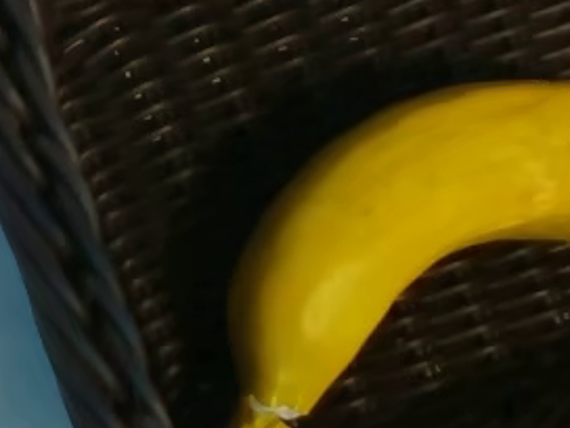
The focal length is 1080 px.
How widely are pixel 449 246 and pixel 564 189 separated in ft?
0.107

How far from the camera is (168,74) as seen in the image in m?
0.302

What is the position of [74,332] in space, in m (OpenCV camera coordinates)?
(-0.039, 0.022, 0.198)

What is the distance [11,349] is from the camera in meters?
0.289

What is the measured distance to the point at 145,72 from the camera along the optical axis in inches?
11.80

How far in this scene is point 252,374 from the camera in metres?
0.267

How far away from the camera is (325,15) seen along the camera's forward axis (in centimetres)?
32.2

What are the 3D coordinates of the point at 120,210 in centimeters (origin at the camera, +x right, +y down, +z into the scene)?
(-4.4, -0.1, 29.1)

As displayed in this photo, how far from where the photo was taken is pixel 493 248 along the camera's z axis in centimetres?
33.4

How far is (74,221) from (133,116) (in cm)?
10.3

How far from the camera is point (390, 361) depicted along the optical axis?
0.315 metres

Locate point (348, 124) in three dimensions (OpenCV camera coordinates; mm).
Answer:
(18, -25, 319)

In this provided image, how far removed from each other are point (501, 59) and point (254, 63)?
79 mm

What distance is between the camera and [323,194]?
27.9 centimetres

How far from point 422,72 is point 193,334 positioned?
10.4cm

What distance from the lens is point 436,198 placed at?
0.281 metres

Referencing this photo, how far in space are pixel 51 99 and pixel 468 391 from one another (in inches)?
6.80

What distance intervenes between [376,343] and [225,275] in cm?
4.9
